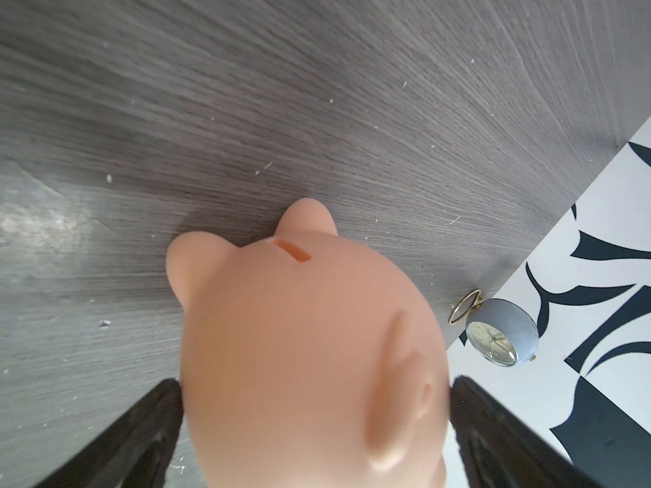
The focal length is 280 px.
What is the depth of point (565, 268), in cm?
50.7
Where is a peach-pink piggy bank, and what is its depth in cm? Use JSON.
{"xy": [315, 371], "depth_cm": 7.6}
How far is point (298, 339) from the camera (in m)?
0.078
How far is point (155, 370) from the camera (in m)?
0.164
